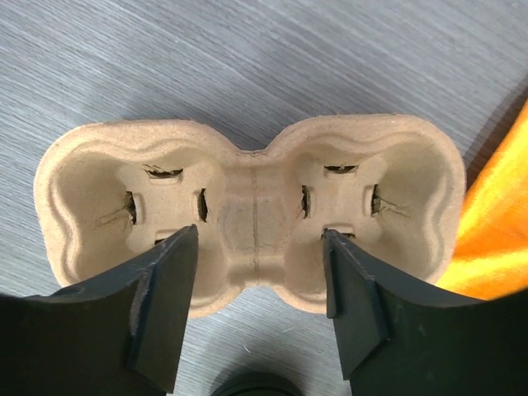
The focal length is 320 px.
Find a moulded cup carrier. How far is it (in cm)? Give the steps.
Position in the image: (252, 198)
Edge pixels: (39, 222), (459, 211)
Size in pixels = sqrt((459 - 39)^2 + (222 - 211)^2) = 420 px
True size: about 21.5 cm
Depth = focal length * true size / size in pixels = 320 * 21.5 / 420 = 16.4 cm
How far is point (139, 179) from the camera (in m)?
0.192
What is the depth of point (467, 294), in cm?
21.3
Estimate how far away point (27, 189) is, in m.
0.223
